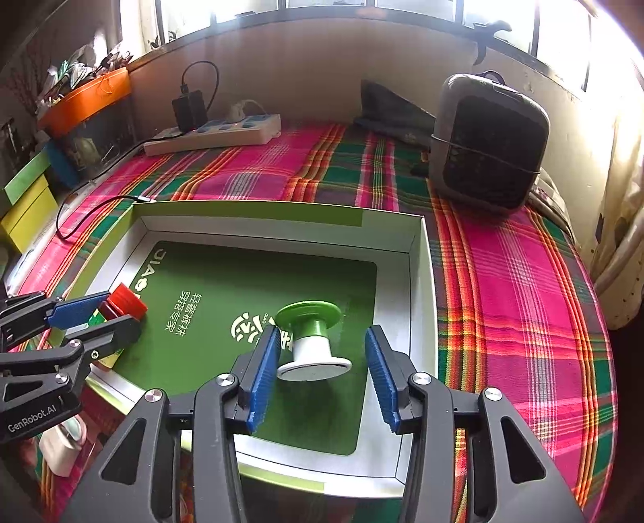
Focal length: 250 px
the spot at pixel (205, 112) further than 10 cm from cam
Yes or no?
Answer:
yes
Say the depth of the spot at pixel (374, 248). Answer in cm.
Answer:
16.5
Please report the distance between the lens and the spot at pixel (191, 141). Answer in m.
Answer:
0.318
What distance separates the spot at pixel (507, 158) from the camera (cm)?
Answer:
16.2
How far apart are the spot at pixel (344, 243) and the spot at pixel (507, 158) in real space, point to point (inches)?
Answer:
7.0
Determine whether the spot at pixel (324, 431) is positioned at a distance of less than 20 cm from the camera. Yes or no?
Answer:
yes
